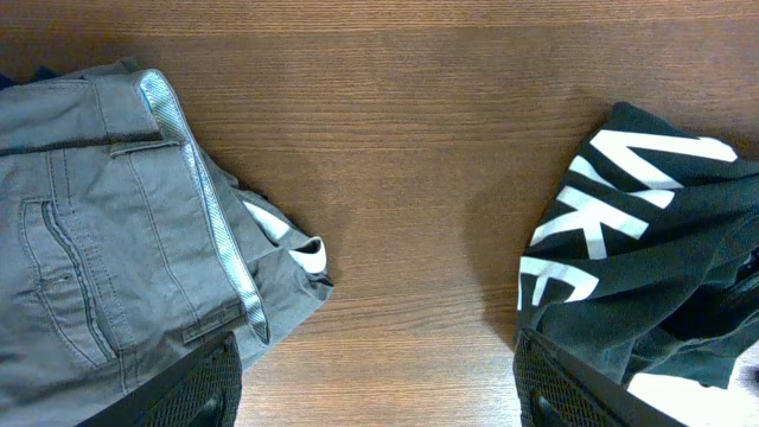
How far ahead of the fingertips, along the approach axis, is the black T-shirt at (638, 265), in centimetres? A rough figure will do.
Approximately 17 cm.
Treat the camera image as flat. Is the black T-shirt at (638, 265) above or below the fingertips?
Above.
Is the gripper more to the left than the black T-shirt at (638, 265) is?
Yep
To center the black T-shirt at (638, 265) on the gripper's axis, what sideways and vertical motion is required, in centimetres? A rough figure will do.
Right by 20 cm, then down by 9 cm.
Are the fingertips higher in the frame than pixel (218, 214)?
Nope.
